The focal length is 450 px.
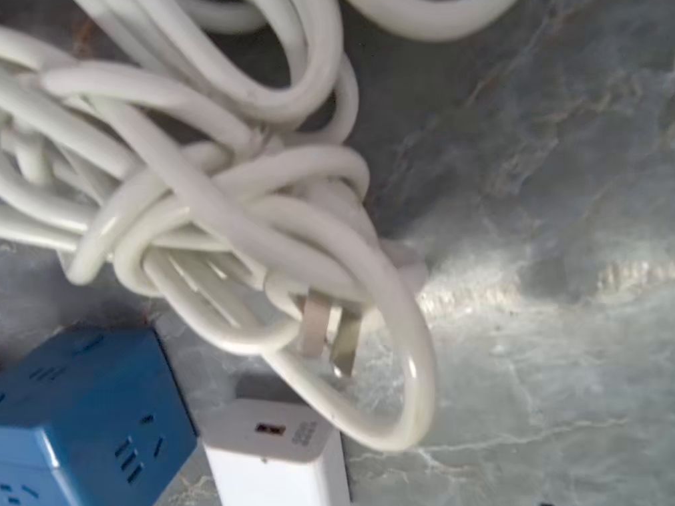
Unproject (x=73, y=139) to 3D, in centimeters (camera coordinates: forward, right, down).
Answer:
(10.4, -6.1, -2.4)

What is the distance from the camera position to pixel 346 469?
0.184 meters

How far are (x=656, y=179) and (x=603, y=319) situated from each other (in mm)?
39

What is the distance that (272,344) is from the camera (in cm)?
12.3

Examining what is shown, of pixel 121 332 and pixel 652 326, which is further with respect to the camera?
pixel 121 332

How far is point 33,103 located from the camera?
102 millimetres

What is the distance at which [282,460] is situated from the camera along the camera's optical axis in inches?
6.06

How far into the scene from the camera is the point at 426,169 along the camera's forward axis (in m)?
0.132

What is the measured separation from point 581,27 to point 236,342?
0.371 ft

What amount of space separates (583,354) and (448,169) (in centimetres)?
6.8

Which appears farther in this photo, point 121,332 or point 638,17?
point 121,332

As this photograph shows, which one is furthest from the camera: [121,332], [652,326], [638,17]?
[121,332]

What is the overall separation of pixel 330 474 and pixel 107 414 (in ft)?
0.281

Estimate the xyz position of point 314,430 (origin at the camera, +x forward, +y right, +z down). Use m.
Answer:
(0.166, -0.009, 0.063)

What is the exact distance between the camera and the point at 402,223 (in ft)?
0.460

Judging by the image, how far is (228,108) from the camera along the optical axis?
0.111m

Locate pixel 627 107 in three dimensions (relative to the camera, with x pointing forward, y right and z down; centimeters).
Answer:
(11.4, 7.1, -3.3)

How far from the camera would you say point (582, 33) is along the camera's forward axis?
11.2 cm

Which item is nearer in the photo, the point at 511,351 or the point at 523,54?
the point at 523,54

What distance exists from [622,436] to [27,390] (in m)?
0.210

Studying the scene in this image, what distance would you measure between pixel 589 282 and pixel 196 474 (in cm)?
19.3

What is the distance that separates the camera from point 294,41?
11.2 cm

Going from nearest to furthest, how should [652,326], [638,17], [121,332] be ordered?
[638,17] < [652,326] < [121,332]
